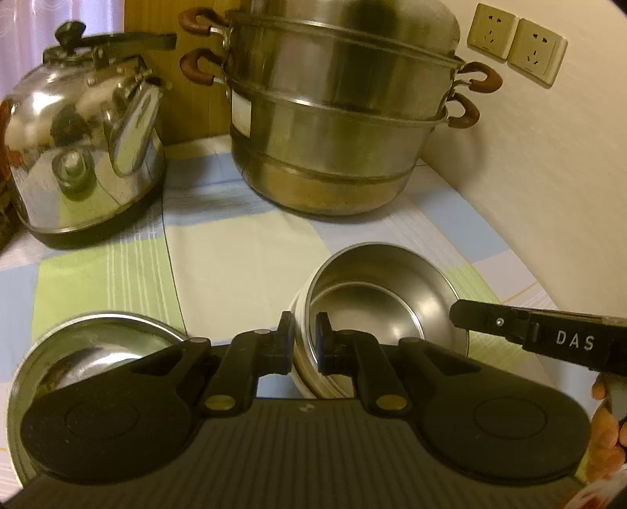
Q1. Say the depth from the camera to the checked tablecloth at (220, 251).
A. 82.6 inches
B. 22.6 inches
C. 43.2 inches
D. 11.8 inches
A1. D

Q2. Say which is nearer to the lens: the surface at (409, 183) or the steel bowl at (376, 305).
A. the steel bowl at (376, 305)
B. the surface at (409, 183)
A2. A

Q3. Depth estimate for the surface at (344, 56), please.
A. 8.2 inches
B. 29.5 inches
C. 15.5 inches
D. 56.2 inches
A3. A

